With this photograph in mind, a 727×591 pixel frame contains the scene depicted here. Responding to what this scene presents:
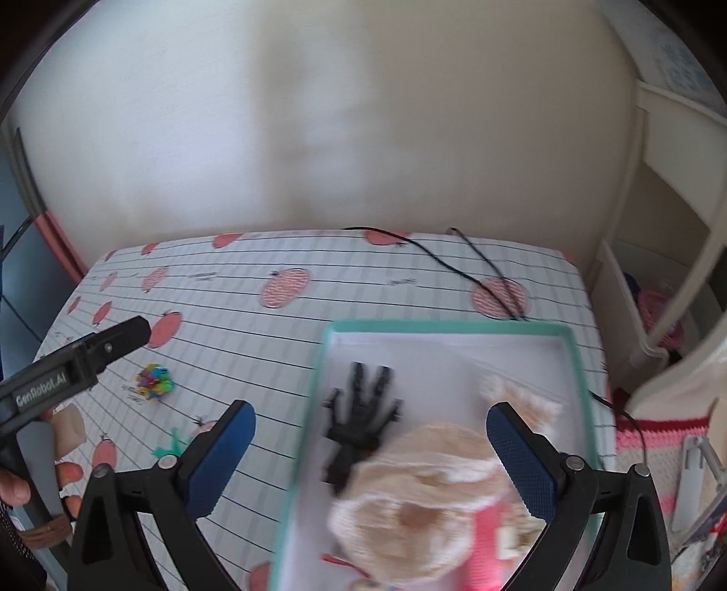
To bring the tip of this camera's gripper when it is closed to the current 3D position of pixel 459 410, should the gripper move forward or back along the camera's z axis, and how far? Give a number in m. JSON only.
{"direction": "forward", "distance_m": 0.082}

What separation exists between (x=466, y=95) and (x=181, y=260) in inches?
22.07

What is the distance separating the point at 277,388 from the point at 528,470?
23.9 cm

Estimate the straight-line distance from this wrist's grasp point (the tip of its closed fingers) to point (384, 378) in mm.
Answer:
101

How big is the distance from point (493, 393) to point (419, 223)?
0.318 metres

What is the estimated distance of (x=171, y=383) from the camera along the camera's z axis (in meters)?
0.270

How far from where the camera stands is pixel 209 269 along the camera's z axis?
0.418m

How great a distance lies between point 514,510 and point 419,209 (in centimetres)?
41.6

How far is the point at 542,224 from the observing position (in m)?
0.355

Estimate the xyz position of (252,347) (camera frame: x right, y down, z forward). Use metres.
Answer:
(-0.125, 0.036, 0.298)

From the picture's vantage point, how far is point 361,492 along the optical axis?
0.138 metres

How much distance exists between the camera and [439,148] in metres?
0.334

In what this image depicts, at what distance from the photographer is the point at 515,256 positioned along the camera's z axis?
12.97 inches

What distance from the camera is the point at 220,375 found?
279 millimetres

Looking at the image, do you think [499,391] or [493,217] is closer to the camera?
[499,391]

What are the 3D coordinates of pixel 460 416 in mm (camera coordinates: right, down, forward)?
(79, 82, 207)

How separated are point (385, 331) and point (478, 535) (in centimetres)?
19.2

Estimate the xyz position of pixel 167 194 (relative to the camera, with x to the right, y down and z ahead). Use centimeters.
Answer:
(-47.7, -29.6, 51.1)

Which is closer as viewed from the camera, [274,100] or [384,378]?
[384,378]

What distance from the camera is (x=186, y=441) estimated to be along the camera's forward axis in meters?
0.228

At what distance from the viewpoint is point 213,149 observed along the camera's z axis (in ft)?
1.340

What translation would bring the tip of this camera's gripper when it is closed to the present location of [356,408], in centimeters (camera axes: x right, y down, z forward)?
(-0.6, 3.6, 8.4)

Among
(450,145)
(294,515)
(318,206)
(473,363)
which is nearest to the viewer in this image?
(294,515)

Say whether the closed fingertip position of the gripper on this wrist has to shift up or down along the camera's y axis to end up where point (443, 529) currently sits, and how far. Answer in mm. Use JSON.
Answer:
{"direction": "down", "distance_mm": 88}

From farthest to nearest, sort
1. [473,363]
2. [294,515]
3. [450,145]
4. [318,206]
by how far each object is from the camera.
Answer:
[318,206]
[450,145]
[473,363]
[294,515]

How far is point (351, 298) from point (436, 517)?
247mm

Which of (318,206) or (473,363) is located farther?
(318,206)
